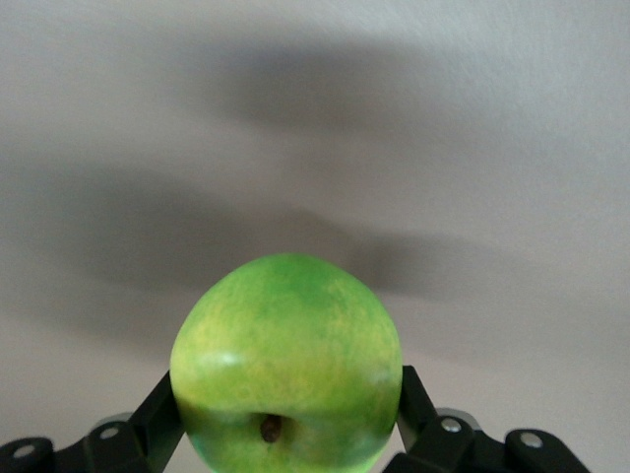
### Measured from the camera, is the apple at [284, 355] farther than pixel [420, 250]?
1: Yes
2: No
2

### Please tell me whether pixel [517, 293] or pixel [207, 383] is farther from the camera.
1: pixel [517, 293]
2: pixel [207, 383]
1

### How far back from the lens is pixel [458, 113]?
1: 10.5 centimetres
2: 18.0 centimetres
2

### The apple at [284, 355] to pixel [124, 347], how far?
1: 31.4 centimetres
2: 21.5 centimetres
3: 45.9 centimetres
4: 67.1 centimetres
2

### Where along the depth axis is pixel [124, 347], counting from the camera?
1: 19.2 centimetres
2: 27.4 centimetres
2

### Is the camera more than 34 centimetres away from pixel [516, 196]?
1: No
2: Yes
1

